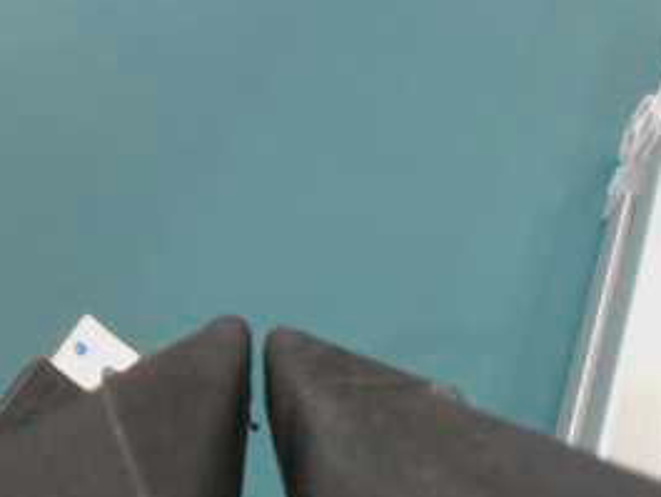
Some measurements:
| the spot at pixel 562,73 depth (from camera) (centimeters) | 34.6 |
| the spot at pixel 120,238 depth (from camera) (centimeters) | 28.5 |
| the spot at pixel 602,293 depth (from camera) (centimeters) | 29.7 |
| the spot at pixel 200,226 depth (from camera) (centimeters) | 29.2 |
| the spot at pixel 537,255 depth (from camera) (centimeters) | 31.1 |
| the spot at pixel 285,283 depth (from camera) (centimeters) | 28.9 |
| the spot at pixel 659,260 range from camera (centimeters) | 27.7 |
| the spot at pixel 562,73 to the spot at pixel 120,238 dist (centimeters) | 11.0 |
